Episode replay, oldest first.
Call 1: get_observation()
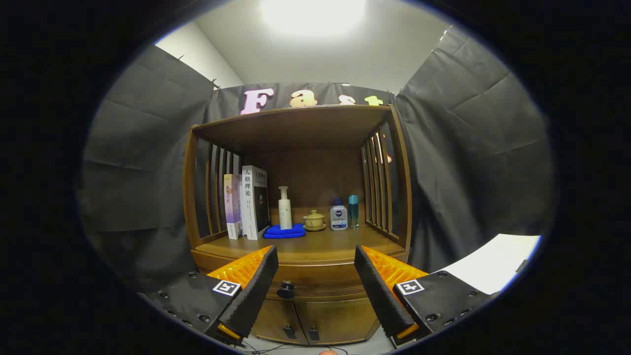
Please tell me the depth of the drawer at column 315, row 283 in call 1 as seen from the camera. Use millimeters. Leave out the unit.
291

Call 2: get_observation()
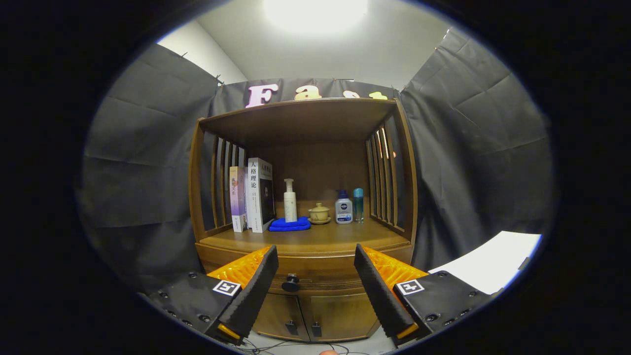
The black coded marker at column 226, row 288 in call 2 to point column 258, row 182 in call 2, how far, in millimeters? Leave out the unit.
442

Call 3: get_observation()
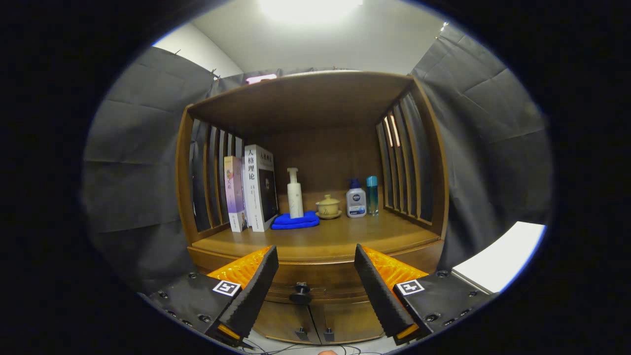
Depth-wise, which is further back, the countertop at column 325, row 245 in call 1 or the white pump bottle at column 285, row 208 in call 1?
white pump bottle

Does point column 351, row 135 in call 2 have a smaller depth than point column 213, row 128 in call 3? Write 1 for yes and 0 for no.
0

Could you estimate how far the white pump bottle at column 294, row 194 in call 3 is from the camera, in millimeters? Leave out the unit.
490

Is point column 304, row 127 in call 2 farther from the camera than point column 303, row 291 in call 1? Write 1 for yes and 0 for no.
1

